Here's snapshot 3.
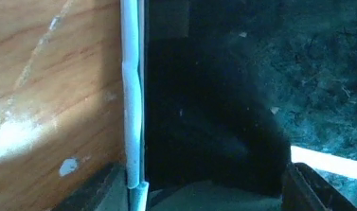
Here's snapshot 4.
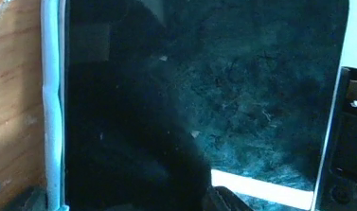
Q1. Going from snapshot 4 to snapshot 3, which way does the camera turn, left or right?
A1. left

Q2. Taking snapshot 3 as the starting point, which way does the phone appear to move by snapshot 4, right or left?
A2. left

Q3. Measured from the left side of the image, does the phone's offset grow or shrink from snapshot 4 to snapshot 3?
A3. grow

